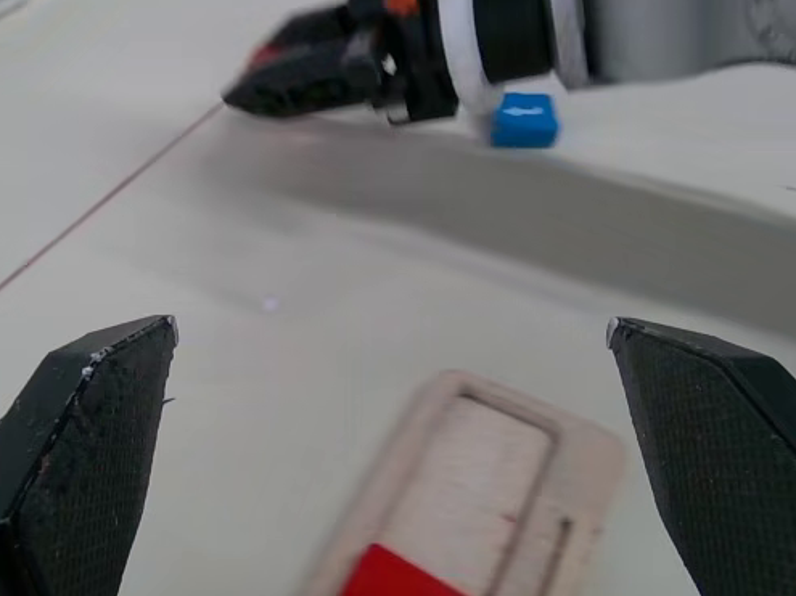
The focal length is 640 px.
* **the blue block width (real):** 28 millimeters
